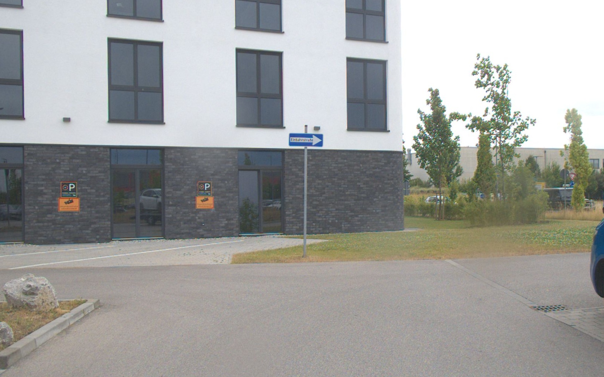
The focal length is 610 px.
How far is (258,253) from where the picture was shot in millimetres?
15445

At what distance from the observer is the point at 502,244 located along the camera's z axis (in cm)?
1542

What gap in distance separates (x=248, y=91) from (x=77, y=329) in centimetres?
1521

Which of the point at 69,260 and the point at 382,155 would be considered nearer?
the point at 69,260

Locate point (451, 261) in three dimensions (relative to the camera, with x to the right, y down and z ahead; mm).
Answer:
(3248, 1519, 13070)

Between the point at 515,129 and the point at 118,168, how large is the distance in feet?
51.4

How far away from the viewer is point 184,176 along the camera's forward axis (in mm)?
20063

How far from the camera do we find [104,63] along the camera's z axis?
1929 cm

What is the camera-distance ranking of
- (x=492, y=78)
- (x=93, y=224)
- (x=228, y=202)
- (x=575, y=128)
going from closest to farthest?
(x=93, y=224)
(x=228, y=202)
(x=492, y=78)
(x=575, y=128)

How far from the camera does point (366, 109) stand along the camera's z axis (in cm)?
2244

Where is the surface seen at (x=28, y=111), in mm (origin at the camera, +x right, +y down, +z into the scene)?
(-8104, -2179, 18339)

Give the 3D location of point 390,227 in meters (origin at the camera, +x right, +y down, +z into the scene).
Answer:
(3.32, 1.38, 22.60)

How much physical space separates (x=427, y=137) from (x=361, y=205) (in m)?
11.4

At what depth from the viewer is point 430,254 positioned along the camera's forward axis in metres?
14.1

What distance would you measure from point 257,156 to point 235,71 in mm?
2826

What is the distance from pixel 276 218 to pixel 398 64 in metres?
7.21

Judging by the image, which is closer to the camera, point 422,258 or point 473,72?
point 422,258

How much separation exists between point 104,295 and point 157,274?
90.4 inches

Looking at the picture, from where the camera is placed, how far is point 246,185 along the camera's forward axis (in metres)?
21.2

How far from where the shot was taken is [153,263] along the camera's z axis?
526 inches

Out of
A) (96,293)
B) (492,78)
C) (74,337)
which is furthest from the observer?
(492,78)

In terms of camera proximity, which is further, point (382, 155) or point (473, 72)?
point (473, 72)

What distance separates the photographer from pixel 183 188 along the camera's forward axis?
20035mm
